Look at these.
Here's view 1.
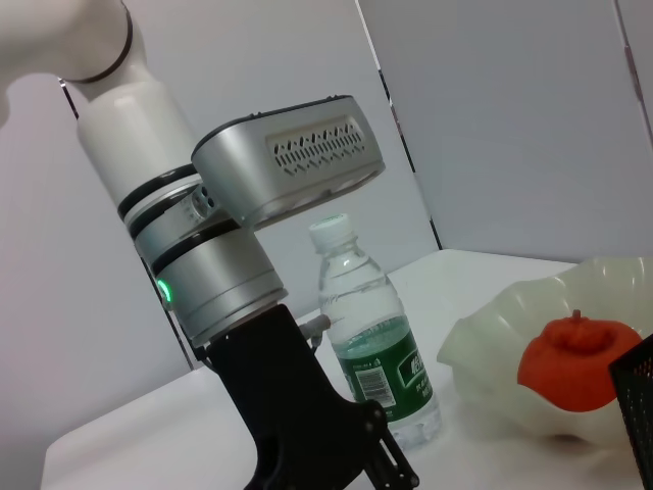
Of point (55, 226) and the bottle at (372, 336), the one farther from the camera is point (55, 226).
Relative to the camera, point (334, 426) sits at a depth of 305 mm.
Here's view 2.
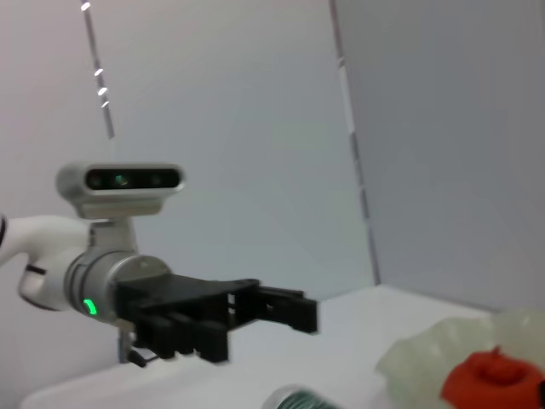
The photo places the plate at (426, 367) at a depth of 488 mm.
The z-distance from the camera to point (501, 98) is 617 mm.
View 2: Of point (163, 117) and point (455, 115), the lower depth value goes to point (455, 115).
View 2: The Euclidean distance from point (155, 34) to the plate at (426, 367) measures 635 mm.
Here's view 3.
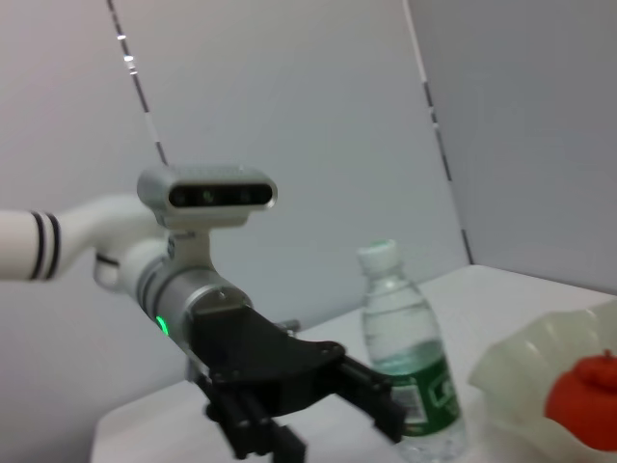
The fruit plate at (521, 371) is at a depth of 489 mm.
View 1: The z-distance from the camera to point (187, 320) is 318 mm.
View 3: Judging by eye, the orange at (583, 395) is 397 mm from the camera.
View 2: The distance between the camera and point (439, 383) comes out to 476 mm.
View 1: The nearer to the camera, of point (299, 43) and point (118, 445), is point (118, 445).
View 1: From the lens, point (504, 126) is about 711 mm away.
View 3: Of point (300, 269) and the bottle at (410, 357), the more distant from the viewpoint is point (300, 269).
